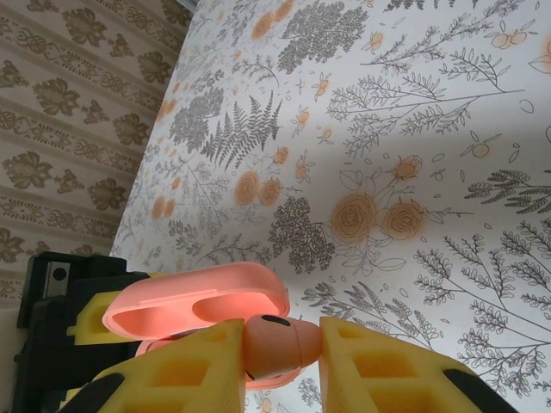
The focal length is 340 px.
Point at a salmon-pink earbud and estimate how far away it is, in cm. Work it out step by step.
Pixel: (280, 346)
Edges: (282, 317), (282, 372)
Span in the image = 372 − 317 = 55 px
Physical span ≈ 1.3 cm
Depth = focal length × physical span / span in the image = 340 × 1.3 / 55 = 8.0 cm
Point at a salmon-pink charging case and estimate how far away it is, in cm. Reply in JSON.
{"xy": [205, 288], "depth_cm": 9.4}
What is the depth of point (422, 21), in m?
0.268
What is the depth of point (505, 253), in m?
0.183
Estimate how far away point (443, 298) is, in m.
0.199
